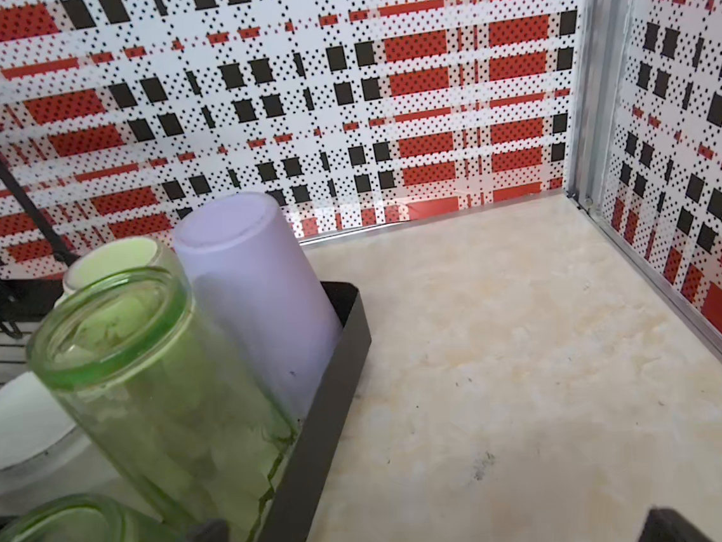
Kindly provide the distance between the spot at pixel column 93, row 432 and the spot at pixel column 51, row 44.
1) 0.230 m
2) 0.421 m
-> 2) 0.421 m
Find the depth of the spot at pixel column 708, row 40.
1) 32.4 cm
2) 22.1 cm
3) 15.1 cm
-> 1) 32.4 cm
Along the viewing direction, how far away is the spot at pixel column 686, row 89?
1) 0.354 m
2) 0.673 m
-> 1) 0.354 m
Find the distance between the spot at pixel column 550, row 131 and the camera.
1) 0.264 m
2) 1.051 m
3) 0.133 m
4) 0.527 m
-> 4) 0.527 m
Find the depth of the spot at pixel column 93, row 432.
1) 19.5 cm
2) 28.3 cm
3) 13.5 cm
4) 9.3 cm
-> 1) 19.5 cm
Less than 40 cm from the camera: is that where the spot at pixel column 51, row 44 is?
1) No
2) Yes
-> 1) No
